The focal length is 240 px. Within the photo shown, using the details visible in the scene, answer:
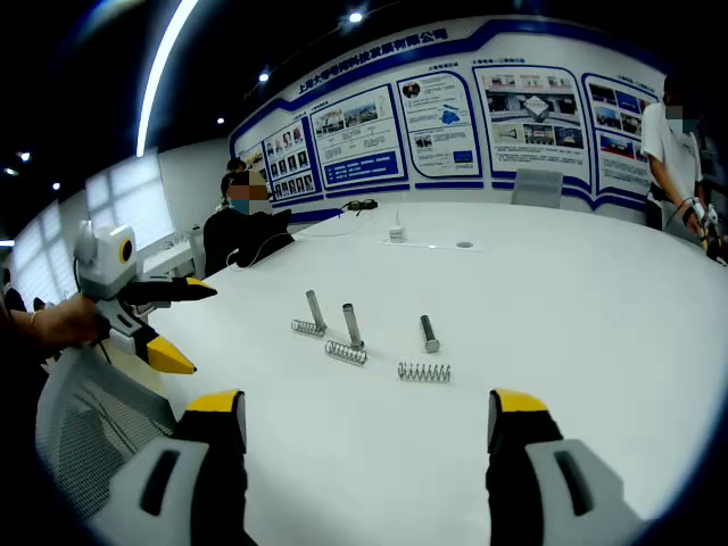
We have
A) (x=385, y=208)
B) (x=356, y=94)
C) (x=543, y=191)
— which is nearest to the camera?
(x=385, y=208)

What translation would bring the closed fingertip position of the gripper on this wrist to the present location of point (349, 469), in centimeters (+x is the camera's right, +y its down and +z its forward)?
(-1.8, 8.3, 1.7)

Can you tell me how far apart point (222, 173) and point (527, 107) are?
5031mm

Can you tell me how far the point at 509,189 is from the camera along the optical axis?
5.731ft

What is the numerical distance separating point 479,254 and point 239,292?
537 millimetres

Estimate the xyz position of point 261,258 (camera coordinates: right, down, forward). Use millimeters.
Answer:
(-345, -72, 715)

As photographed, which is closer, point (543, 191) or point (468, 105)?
point (543, 191)

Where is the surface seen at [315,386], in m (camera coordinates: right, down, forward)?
(-0.055, 0.110, 0.231)

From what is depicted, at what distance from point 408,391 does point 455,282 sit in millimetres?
223

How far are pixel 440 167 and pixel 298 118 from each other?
2038 millimetres

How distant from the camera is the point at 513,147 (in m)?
1.527

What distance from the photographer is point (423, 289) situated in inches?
14.69

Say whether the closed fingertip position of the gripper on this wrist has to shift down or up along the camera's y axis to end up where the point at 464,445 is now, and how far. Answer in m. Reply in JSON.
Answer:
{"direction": "down", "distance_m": 0.066}

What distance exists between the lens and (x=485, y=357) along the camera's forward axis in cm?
22.2

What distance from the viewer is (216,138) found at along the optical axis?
3487mm

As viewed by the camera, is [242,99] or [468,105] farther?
[242,99]

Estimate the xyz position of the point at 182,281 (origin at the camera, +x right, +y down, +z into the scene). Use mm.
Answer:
(-243, 0, 245)

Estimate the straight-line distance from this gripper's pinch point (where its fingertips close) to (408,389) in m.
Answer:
0.100

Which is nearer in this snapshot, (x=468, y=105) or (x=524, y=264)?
(x=524, y=264)

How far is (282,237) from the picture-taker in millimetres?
813

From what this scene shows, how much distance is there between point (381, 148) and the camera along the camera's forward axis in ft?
7.383

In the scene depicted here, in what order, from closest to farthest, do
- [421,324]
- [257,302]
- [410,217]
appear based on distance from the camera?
[421,324], [257,302], [410,217]

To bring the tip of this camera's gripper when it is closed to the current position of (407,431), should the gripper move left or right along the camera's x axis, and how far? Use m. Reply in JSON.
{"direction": "right", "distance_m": 0.029}

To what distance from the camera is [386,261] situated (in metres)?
0.506

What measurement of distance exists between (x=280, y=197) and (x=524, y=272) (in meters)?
3.853

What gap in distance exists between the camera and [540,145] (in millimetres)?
1362

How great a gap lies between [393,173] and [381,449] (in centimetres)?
253.7
